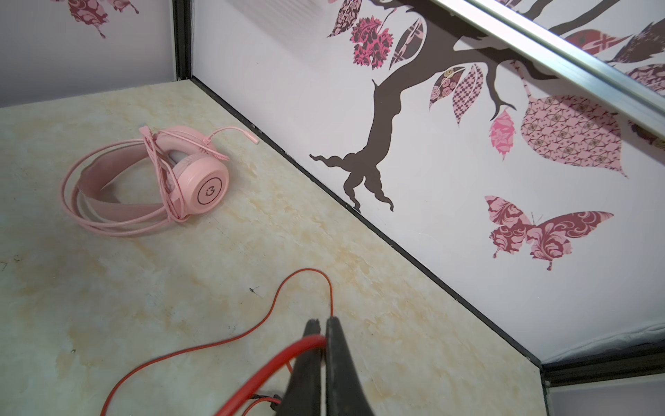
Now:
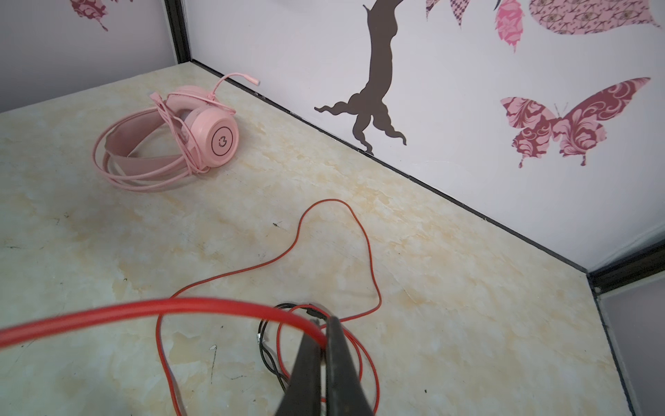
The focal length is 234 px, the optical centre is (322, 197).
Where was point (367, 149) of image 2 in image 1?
[355, 205]
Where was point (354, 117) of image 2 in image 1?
[347, 173]
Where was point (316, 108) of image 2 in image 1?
[311, 156]
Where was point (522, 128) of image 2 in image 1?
[500, 225]
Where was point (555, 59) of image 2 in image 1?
[536, 176]
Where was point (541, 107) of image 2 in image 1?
[520, 212]
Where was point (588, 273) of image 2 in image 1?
[541, 364]
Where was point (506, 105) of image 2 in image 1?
[489, 202]
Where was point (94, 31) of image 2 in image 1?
[91, 37]
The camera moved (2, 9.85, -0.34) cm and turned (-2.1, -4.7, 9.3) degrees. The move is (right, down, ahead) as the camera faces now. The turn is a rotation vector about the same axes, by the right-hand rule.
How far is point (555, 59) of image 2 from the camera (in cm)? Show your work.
Match in image 1: (536, 176)
Lens distortion: small, but non-square pixels can throw off triangulation
Depth ≈ 38.2 cm
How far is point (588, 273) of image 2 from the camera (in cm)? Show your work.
Match in image 1: (541, 364)
Lens distortion: small, but non-square pixels can throw off triangulation
Depth ≈ 51.5 cm
